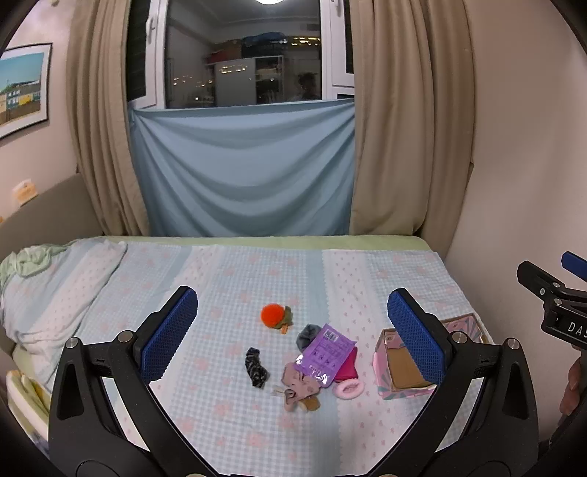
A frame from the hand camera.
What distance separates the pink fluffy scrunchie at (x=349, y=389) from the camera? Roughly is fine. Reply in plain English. 19 inches or so.
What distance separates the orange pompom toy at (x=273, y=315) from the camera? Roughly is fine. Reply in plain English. 27 inches or so.
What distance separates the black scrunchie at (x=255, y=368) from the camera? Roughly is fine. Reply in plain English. 20 inches or so.
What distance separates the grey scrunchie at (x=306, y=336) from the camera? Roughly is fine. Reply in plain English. 24 inches or so.
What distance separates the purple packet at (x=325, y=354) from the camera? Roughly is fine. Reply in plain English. 21 inches or so.
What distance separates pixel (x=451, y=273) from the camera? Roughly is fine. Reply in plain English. 38 inches or so.
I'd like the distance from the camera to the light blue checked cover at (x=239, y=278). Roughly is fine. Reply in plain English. Close to 36 inches.
